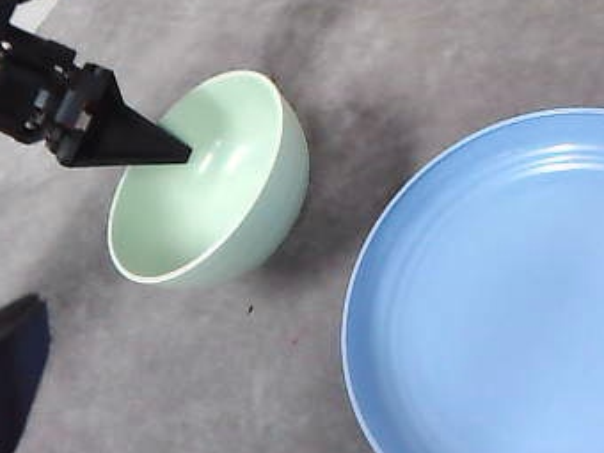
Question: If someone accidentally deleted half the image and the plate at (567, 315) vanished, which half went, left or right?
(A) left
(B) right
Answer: (B)

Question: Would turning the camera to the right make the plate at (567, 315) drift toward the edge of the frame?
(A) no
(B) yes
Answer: (A)

